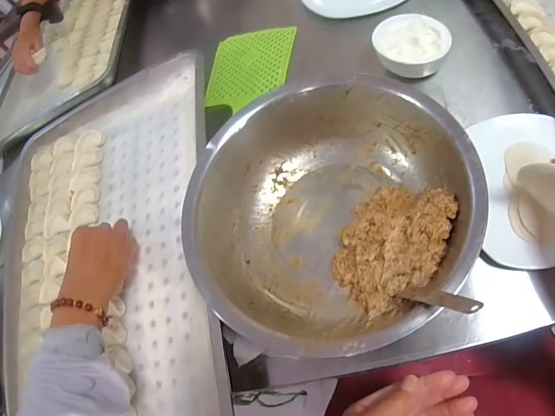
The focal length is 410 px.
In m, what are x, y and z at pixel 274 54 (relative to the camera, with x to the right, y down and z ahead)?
(-0.008, -0.230, 0.574)

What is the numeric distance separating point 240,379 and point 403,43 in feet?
1.499

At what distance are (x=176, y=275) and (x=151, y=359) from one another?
4.08 inches

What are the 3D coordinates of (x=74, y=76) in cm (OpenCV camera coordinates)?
(-41.6, -28.4, 73.1)

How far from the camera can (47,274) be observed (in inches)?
21.01

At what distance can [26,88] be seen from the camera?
2.694 ft

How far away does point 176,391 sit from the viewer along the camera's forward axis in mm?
409

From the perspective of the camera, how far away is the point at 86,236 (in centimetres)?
42.0

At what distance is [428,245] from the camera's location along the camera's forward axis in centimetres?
35.7

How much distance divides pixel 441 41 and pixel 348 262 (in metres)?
0.305

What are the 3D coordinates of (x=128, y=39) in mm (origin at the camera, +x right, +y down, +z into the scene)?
(-316, -365, 768)

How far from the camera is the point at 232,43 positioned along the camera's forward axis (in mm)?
619

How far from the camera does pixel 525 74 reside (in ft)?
1.602

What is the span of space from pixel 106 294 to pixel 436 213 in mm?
337

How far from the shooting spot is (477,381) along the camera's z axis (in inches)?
15.94

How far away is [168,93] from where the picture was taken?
593 millimetres
